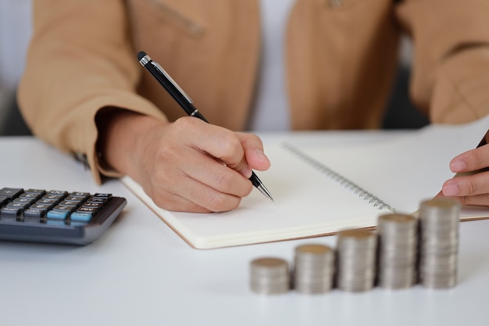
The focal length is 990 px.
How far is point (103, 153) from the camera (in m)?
0.765
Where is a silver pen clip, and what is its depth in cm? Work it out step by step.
Pixel: (172, 81)
Opposite edges: (152, 61), (192, 102)
Apparent size = √((192 - 152)² + (102 - 61)²) = 57 px
True size ≈ 3.9 cm
Distance = focal length × true size / apparent size = 990 × 3.9 / 57 = 67.7 cm
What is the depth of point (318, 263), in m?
0.531
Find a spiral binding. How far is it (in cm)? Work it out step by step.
Pixel: (342, 180)
Opposite edges: (283, 144), (394, 212)
Apparent size = √((394 - 283)² + (212 - 144)²) = 130 px
True size ≈ 9.1 cm
Distance = focal length × true size / apparent size = 990 × 9.1 / 130 = 69.3 cm
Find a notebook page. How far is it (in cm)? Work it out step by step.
Pixel: (275, 218)
Opposite edges: (165, 220), (385, 211)
Apparent size = √((385 - 165)² + (220 - 211)²) = 220 px
True size ≈ 14.3 cm
Distance = focal length × true size / apparent size = 990 × 14.3 / 220 = 64.3 cm
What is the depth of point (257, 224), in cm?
62.4
